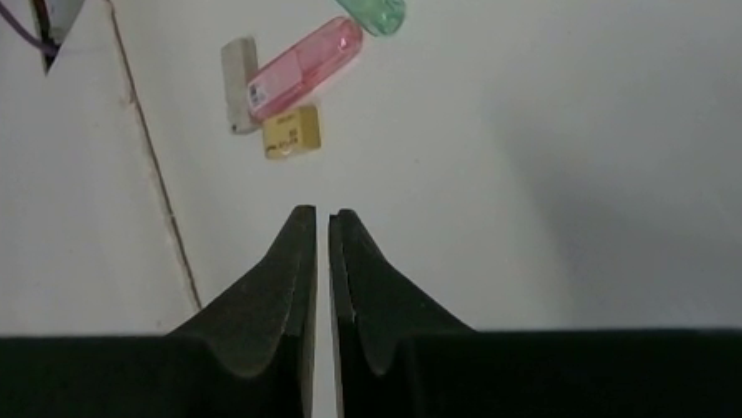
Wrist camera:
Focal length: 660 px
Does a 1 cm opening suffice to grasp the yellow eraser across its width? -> No
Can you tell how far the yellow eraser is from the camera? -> 34.1 cm
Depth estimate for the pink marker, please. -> 34.7 cm
